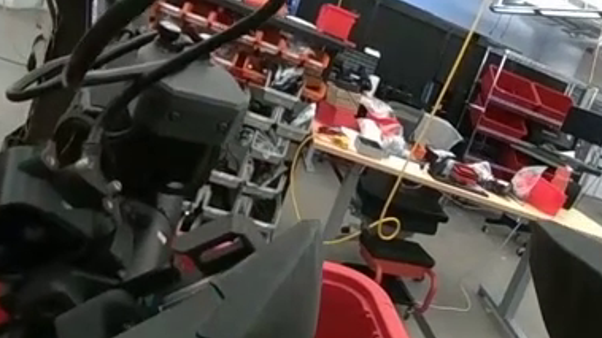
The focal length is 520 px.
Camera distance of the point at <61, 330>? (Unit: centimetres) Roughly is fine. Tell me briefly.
The camera is separated from the point at <61, 330> by 23 cm.
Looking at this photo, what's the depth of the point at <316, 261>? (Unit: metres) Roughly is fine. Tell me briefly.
The camera is separated from the point at <316, 261> by 0.10 m.
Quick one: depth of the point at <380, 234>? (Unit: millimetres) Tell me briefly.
The distance between the lens and the point at <380, 234> is 2451 mm.
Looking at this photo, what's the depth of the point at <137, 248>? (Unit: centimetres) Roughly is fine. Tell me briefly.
In this image, the depth of the point at <137, 248> is roughly 28 cm.
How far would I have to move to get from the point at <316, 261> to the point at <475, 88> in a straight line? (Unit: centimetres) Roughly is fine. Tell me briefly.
The point at <316, 261> and the point at <475, 88> are 544 cm apart.
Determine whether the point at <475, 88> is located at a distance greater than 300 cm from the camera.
Yes.
